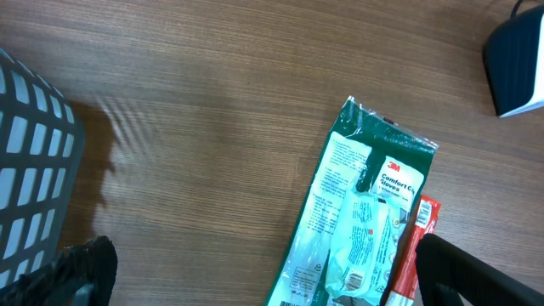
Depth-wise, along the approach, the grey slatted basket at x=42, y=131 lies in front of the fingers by 4.7 inches.
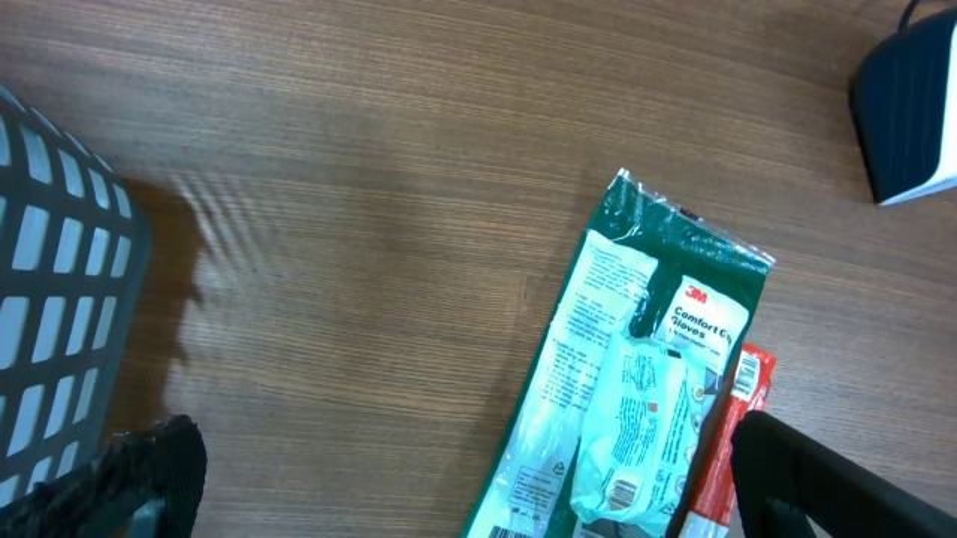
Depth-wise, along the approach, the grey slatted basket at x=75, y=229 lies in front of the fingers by 4.7 inches.
